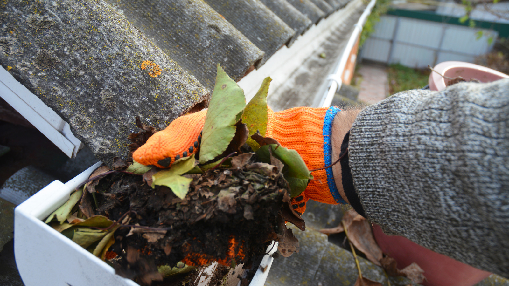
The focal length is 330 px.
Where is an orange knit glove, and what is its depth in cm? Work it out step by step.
Pixel: (279, 127)
Endpoints: (149, 138), (331, 152)
Size in the image = √((331 − 149)² + (152 − 138)²) = 183 px
Real size ≈ 19.3 cm
Distance = focal length × real size ÷ size in the image = 330 × 19.3 ÷ 183 = 34.8 cm
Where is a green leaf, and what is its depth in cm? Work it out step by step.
Pixel: (221, 116)
Endpoints: (208, 160), (231, 79)
Size in the image = √((231 − 208)² + (160 − 79)²) = 84 px
Real size ≈ 7.5 cm
Distance = focal length × real size ÷ size in the image = 330 × 7.5 ÷ 84 = 29.5 cm
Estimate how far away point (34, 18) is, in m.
0.318
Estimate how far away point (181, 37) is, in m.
0.432
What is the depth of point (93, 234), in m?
0.265
